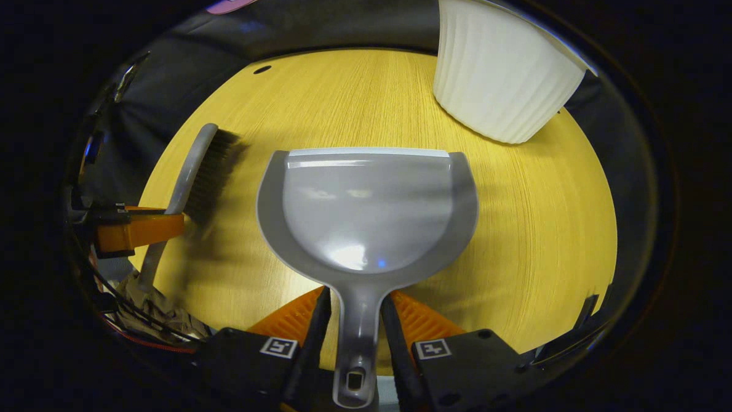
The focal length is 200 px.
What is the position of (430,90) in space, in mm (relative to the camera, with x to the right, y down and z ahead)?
(107, -212, 257)

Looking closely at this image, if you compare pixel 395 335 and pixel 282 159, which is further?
pixel 282 159

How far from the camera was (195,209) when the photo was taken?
0.601 ft

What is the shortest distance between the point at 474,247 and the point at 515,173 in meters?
0.132

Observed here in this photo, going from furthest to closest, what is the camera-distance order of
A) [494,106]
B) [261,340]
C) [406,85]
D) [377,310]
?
[406,85], [494,106], [377,310], [261,340]

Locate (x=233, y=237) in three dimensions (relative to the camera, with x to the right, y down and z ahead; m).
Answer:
(-0.148, 0.039, 0.182)

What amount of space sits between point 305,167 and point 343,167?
1.60 inches

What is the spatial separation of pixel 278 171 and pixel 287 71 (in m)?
0.334

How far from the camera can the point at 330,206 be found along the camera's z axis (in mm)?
183

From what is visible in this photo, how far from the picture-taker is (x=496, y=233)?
0.559ft

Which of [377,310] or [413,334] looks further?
[377,310]

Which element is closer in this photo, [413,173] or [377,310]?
[377,310]

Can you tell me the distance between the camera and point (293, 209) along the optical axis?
18.2 centimetres

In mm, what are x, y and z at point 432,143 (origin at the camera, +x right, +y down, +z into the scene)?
(78, -84, 213)

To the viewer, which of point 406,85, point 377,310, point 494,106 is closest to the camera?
point 377,310

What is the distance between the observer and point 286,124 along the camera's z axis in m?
0.235

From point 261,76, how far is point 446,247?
52.0cm

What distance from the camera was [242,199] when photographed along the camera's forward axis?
198 mm

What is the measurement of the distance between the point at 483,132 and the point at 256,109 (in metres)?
0.352

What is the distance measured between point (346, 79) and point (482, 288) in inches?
15.37

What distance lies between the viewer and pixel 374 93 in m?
0.254

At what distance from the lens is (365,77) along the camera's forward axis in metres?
0.276

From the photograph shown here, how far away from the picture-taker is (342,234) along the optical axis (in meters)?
0.174
